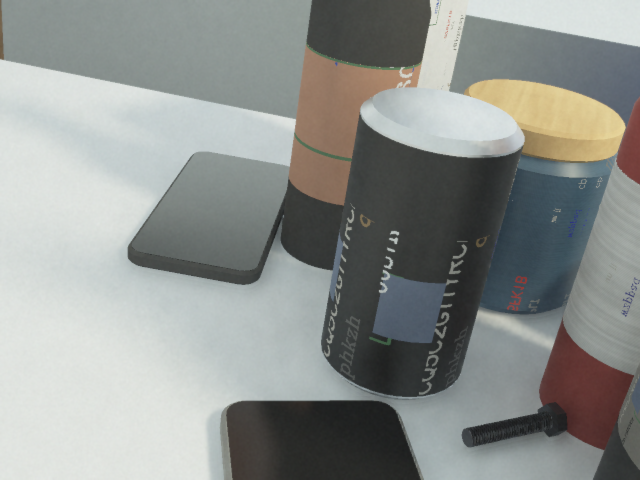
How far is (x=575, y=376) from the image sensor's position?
1.128 ft

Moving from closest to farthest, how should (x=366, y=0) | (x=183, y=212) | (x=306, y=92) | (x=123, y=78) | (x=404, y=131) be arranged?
(x=404, y=131) → (x=366, y=0) → (x=306, y=92) → (x=183, y=212) → (x=123, y=78)

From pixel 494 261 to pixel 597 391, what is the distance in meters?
0.10

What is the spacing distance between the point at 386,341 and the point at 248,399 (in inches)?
2.47

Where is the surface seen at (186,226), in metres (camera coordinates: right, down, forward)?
(-0.073, -0.007, 0.449)

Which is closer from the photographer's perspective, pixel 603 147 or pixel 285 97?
pixel 603 147

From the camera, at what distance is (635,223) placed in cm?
30.7

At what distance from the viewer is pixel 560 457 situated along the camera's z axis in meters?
0.34

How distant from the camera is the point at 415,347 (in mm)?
338

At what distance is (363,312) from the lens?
338mm

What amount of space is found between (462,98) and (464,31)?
4194 millimetres

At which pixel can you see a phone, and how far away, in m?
(215, 219), 0.461 m

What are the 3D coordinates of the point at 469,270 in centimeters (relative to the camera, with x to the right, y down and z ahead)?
(6.0, 1.2, 32.7)

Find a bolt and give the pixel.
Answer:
(519, 426)

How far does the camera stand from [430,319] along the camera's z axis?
332mm

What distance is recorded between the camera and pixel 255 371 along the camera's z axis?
0.36m

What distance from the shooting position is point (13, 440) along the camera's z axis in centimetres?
30.4

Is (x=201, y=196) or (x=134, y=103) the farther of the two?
(x=134, y=103)

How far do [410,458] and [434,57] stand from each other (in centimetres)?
27.2
